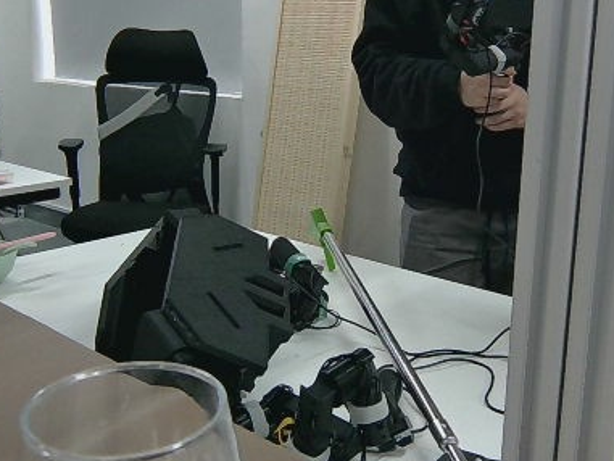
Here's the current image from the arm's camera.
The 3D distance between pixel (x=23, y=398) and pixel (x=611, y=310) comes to 52 centimeters.
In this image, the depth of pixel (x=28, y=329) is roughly 82 centimeters.
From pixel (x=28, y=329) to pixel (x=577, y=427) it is 62 centimeters.
